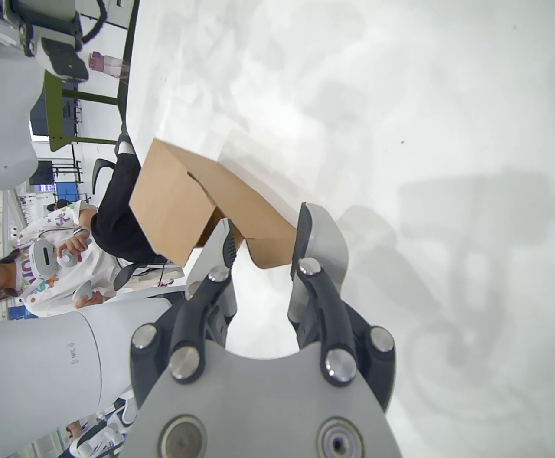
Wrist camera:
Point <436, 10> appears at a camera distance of 0.10 meters.
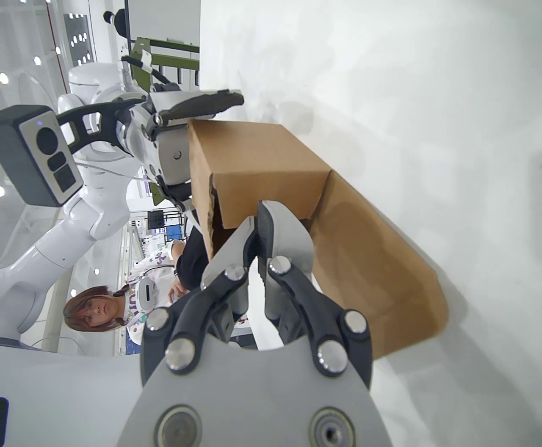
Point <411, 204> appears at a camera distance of 0.09 meters.
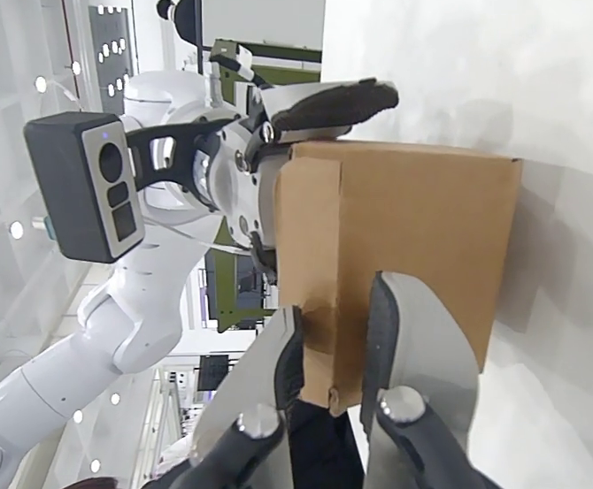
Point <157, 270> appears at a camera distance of 0.49 meters.
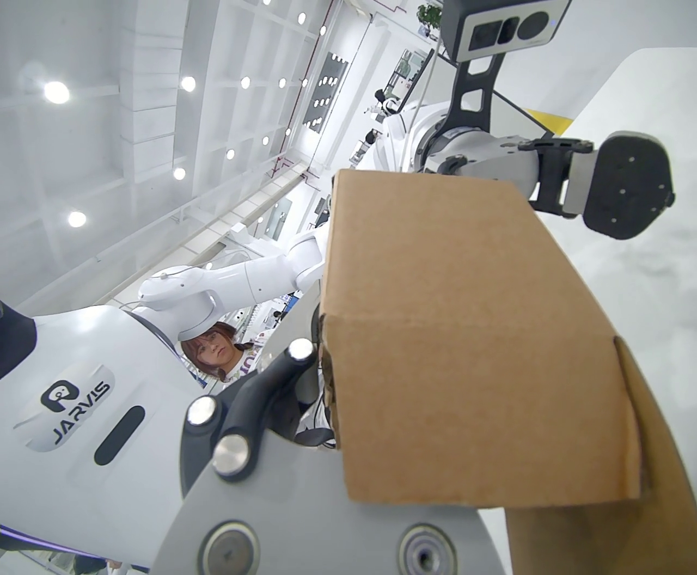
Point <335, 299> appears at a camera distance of 0.07 meters.
